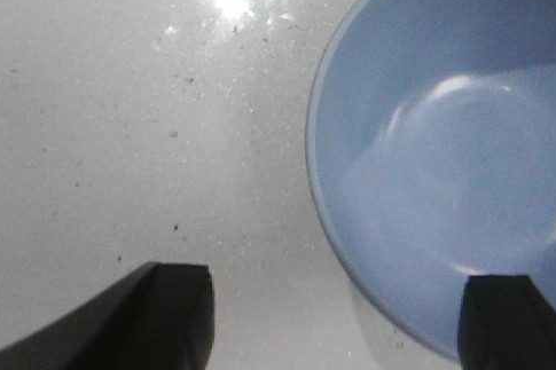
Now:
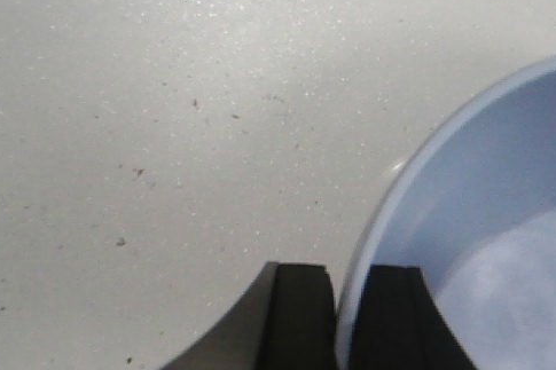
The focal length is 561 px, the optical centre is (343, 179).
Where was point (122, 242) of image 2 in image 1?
[176, 134]
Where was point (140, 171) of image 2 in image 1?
[192, 80]
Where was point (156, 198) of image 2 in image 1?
[203, 101]
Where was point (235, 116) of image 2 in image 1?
[265, 40]
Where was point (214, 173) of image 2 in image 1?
[249, 82]
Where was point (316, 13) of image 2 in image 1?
out of view
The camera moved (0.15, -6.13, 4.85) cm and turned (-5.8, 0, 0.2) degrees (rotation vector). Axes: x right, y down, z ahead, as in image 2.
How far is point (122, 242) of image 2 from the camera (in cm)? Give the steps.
Match in image 1: (176, 134)
Lens distortion: small
With the camera's turn undone = (176, 134) rotated by (5.8, 0, -0.2) degrees = (174, 77)
Shift in y = 77 - 242 = -165 px
Pixels from centre = 77 - 179 = -102 px
Depth = (focal length * move down - pixels from centre * move ahead) / shift = (561 * (-6.13) - (-102) * 4.85) / (-165) = (-3438.93 - (-494.7)) / (-165) = -2944.23 / (-165) = 17.8 cm
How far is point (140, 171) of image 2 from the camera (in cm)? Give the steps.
Match in image 1: (192, 80)
Lens distortion: small
With the camera's turn undone = (192, 80) rotated by (5.8, 0, -0.2) degrees = (188, 21)
Shift in y = 21 - 171 = -150 px
Pixels from centre = 21 - 179 = -158 px
Depth = (focal length * move down - pixels from centre * move ahead) / shift = (561 * (-6.13) - (-158) * 4.85) / (-150) = (-3438.93 - (-766.3)) / (-150) = -2672.63 / (-150) = 17.8 cm
